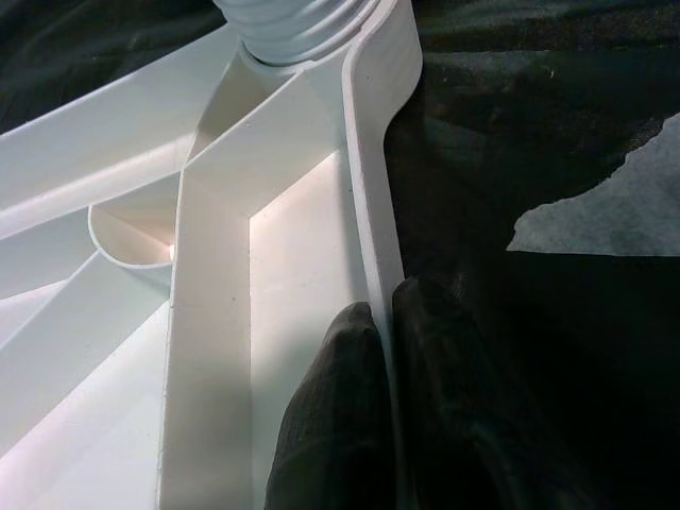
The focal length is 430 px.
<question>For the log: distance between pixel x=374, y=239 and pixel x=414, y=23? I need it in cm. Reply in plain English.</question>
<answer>The Euclidean distance from pixel x=374, y=239 to pixel x=414, y=23 measures 8.3 centimeters.</answer>
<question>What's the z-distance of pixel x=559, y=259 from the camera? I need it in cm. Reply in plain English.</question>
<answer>The camera's distance to pixel x=559, y=259 comes out to 10.5 centimeters.</answer>
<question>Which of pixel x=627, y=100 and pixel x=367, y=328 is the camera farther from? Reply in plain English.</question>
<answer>Of the two, pixel x=627, y=100 and pixel x=367, y=328, the farther is pixel x=627, y=100.</answer>
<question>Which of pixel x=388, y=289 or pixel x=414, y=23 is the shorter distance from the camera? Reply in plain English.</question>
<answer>Measured from the camera, the closer of pixel x=388, y=289 and pixel x=414, y=23 is pixel x=388, y=289.</answer>
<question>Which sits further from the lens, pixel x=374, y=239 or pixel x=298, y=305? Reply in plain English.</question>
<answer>Comparing pixel x=298, y=305 with pixel x=374, y=239, the object at greater depth is pixel x=298, y=305.</answer>
